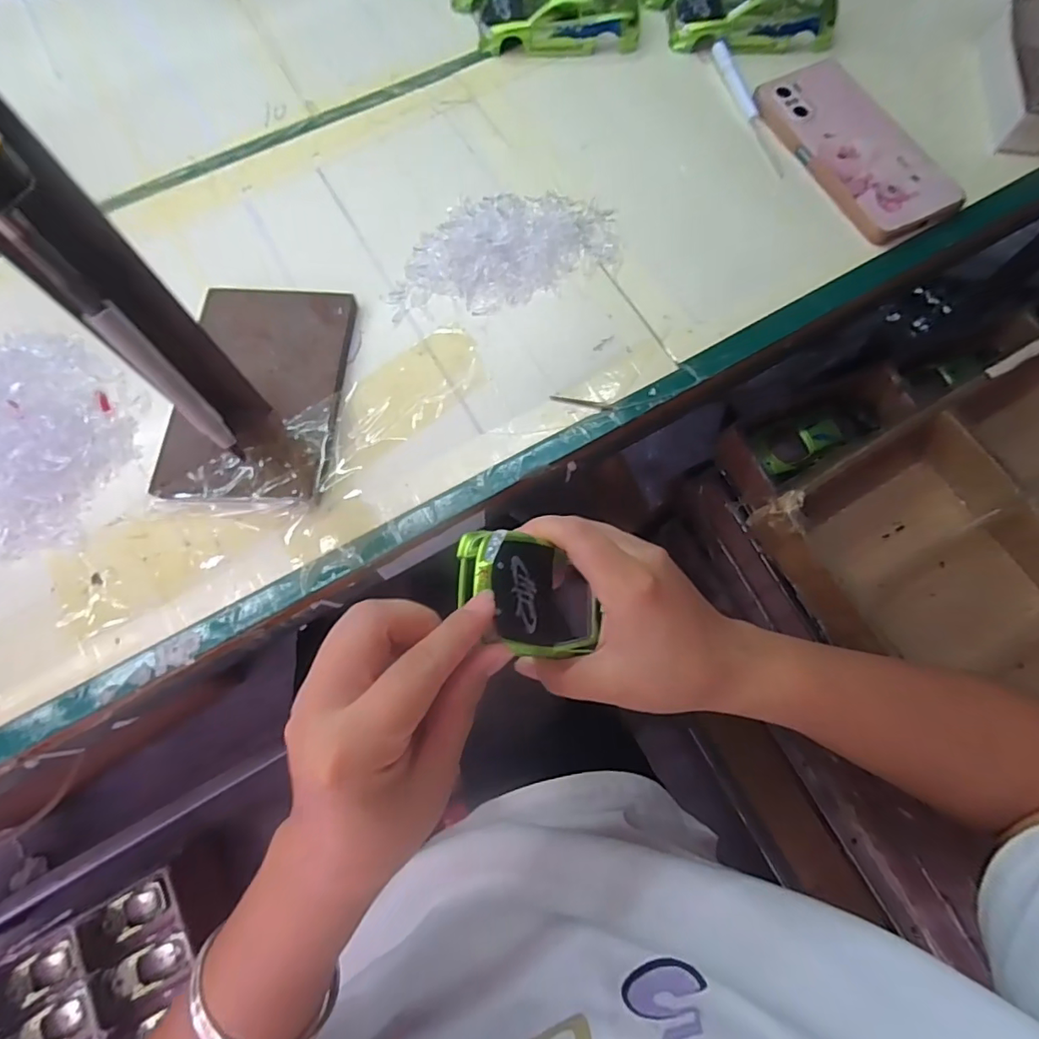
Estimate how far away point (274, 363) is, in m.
0.336
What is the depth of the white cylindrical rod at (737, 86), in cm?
42.4
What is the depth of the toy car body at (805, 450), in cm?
45.6
